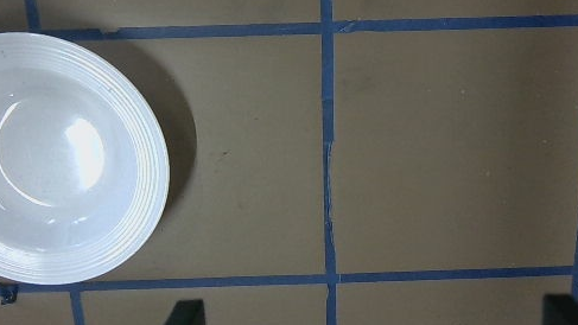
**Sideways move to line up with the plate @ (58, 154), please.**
left 25.0 centimetres

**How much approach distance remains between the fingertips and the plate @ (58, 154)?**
32.3 centimetres

